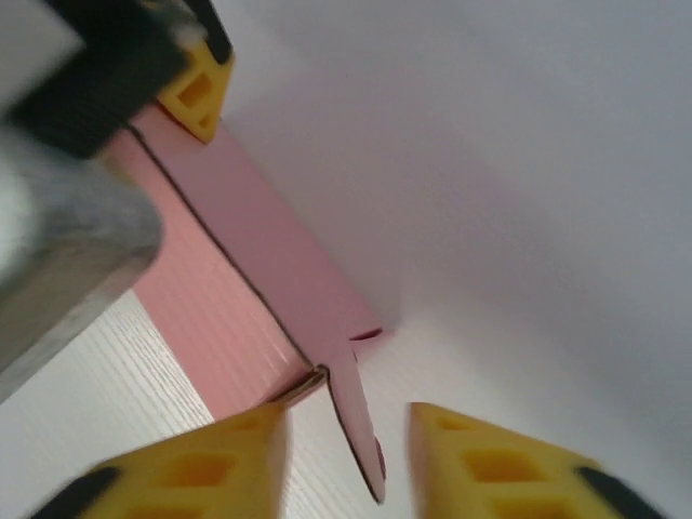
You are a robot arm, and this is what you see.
the point at [266, 65] observed depth - 23.6 cm.
distance the point at [308, 243] to the point at [572, 328] - 13.2 cm.
farther item, the point at [226, 136] vs the point at [572, 328] - The point at [226, 136].
depth to the point at [637, 53] - 21.3 cm.
point-to-point distance the point at [647, 111]–the point at [266, 65] - 20.0 cm.
the point at [429, 271] depth from viewpoint - 20.7 cm.
the point at [308, 243] observed depth - 21.2 cm.
